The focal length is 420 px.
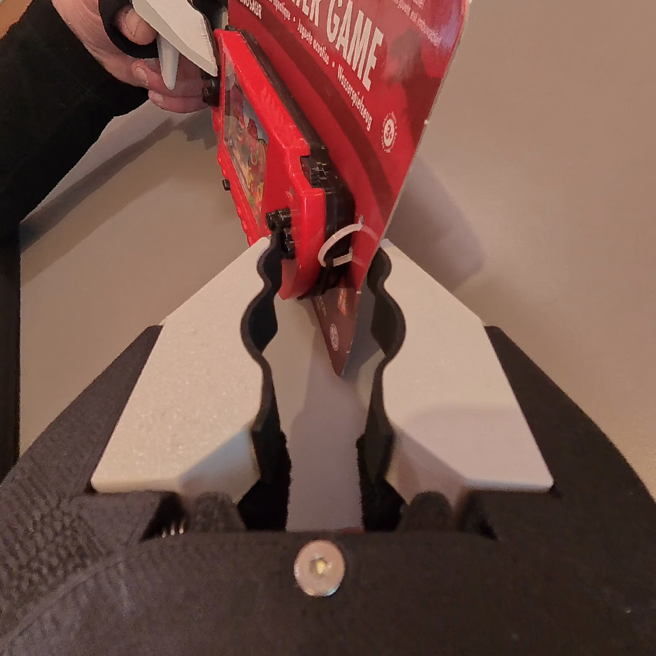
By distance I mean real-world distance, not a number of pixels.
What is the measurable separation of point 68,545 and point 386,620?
4.1 centimetres

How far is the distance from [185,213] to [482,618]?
0.977 ft

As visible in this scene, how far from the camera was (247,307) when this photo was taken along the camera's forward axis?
0.320 feet

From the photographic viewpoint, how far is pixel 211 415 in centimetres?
7.5

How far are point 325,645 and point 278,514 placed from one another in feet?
0.45

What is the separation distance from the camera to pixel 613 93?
17.7cm

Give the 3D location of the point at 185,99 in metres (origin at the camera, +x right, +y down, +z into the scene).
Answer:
(-0.103, -0.166, 0.282)

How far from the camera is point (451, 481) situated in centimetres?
6.7

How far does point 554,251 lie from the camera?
16.4cm

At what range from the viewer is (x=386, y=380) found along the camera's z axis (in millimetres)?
82

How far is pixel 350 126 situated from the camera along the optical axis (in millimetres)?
120

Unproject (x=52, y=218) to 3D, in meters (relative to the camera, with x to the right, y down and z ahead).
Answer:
(-0.268, -0.110, 0.395)

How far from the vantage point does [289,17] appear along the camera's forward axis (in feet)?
0.47

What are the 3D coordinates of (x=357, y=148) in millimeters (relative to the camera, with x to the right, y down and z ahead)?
(9, -55, 120)

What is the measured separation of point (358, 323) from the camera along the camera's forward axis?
195mm
